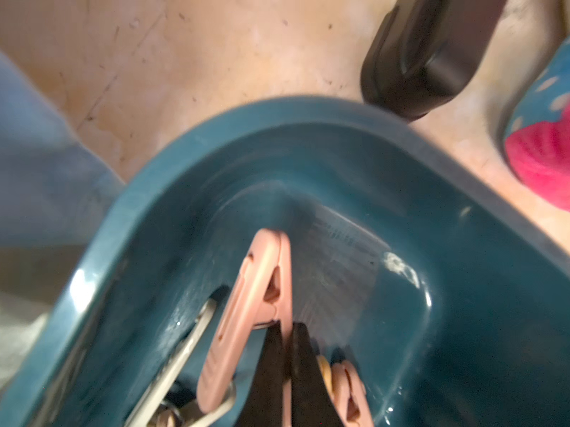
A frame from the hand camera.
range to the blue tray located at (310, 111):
56 mm
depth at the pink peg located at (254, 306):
80 mm
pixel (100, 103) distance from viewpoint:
100 mm
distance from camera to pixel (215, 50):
108 mm
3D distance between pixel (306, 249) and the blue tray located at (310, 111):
76 mm
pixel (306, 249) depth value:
121 mm
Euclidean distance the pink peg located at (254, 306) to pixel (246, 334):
9 mm
